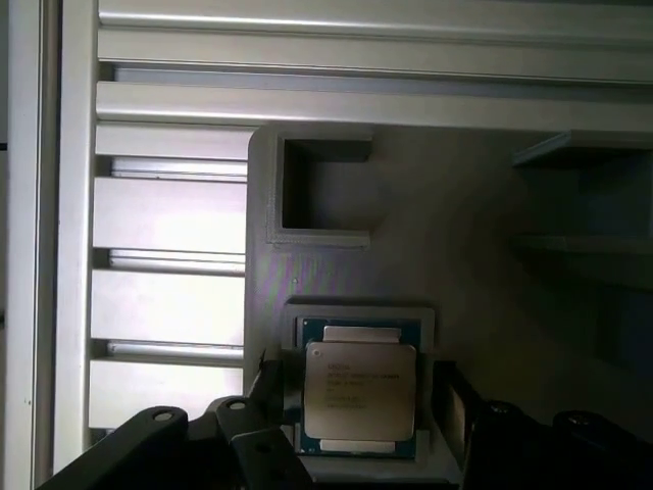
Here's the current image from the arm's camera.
Q: What's the camera depth reading for the grey plastic fixture plate at (480,235)?
[a] 24.5 centimetres
[b] 16.4 centimetres
A: b
Q: Distance of the small flat square cpu at (359,393) from the lens?
[a] 8.0 centimetres
[b] 15.2 centimetres
A: b
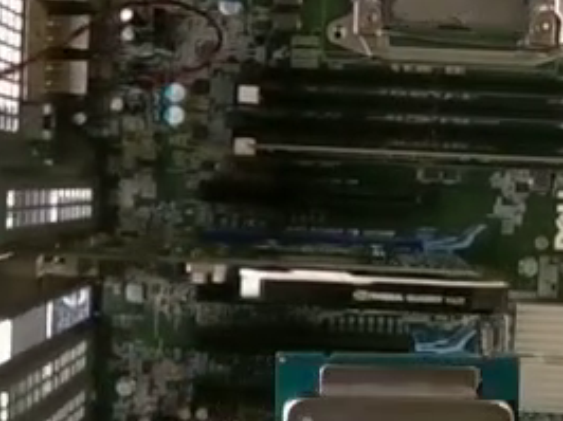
Q: What's the camera depth reading for the spot at pixel (250,257)?
[a] 63.3 centimetres
[b] 6.2 centimetres
[c] 13.4 centimetres
[d] 29.2 centimetres
A: d
Q: Distance of the spot at pixel (346,415) from the lens?
[a] 64.4 centimetres
[b] 7.6 centimetres
[c] 31.6 centimetres
[d] 15.5 centimetres
A: d
